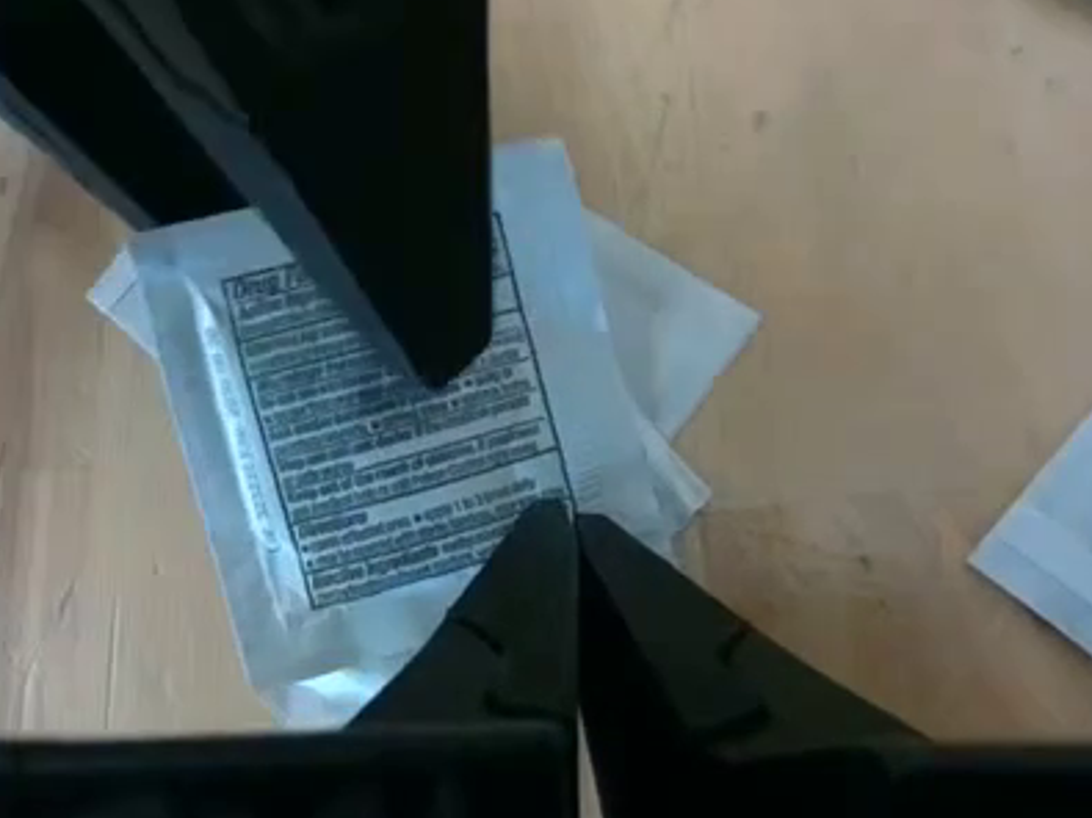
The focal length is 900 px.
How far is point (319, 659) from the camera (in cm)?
9.9
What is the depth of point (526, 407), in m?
0.105
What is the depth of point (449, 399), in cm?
10.3
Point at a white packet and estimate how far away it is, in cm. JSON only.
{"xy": [355, 534], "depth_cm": 10.1}
